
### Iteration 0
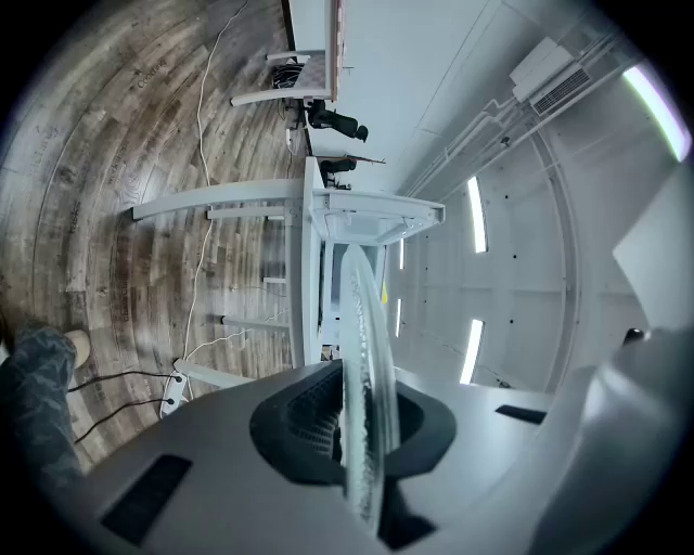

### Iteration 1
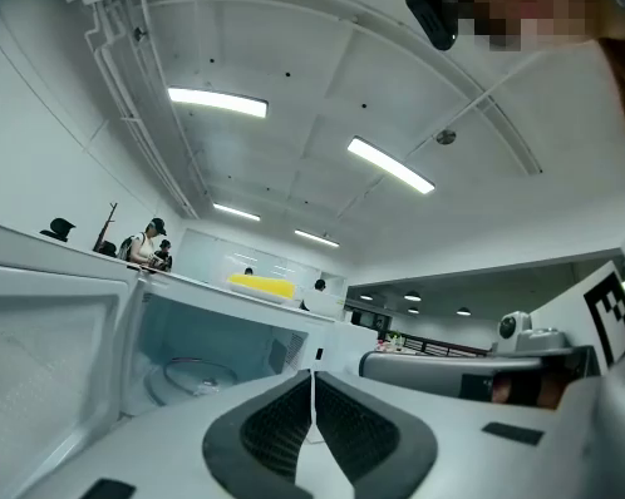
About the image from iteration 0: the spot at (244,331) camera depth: 119cm
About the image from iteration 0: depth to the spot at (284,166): 187cm
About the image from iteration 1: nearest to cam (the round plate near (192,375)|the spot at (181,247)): The round plate near (192,375)
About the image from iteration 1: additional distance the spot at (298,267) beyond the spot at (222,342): 489cm
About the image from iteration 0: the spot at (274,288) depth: 183cm
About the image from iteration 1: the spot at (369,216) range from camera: 453cm
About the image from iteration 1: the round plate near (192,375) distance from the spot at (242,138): 391cm
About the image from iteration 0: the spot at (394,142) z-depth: 287cm
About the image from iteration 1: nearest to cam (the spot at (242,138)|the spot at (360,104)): The spot at (360,104)
